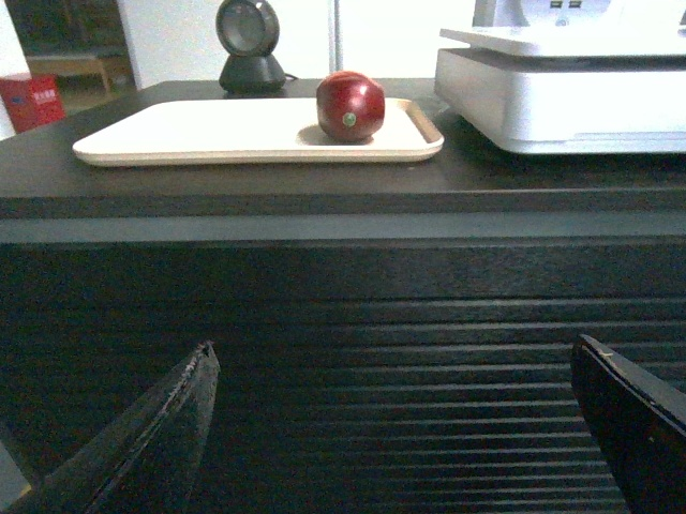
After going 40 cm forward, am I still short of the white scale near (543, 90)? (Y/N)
N
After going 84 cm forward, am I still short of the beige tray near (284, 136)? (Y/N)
N
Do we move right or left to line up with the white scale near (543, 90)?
right
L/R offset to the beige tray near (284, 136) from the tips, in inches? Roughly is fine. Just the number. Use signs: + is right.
-3
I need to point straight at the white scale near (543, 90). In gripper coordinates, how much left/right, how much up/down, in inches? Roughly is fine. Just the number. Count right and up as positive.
(5, 1)
